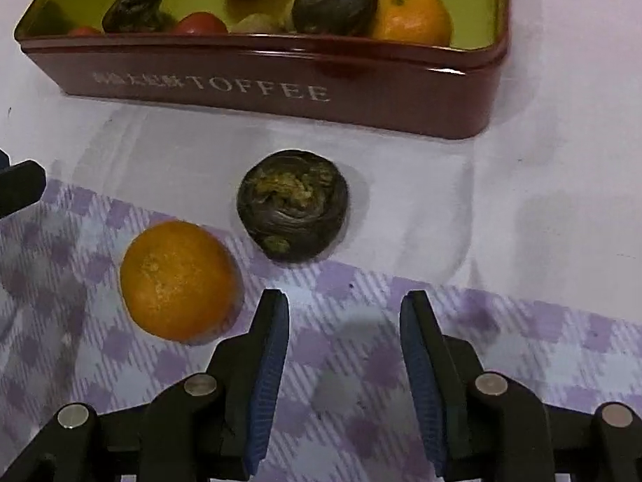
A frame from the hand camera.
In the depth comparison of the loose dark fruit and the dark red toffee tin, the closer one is the loose dark fruit.
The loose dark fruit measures 3.8cm across.
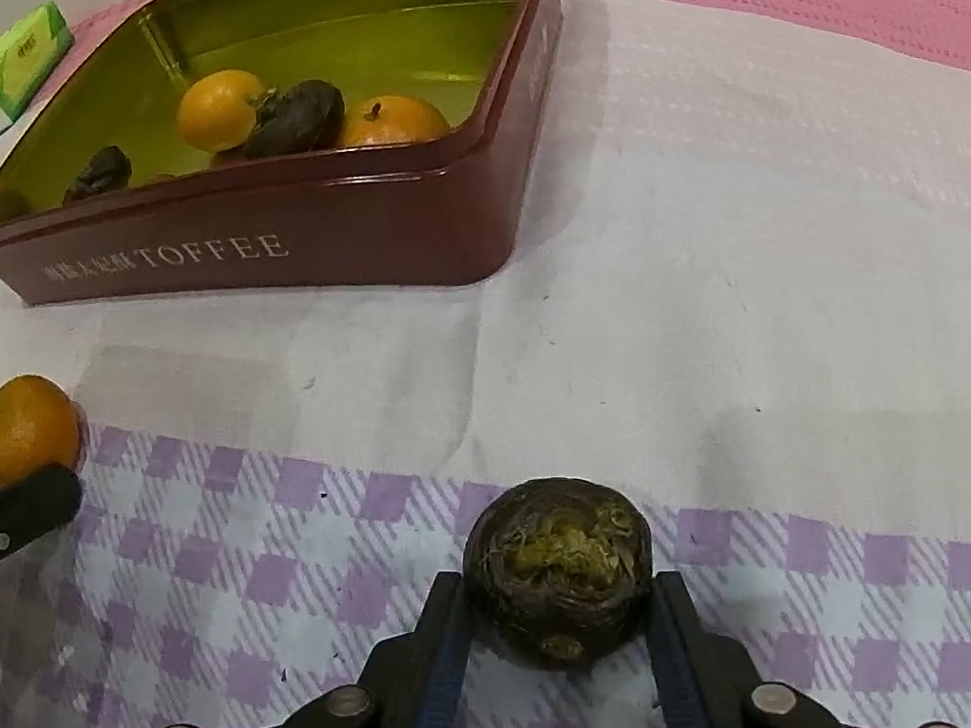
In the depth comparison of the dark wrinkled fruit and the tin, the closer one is the dark wrinkled fruit.
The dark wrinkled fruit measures 3.7cm across.
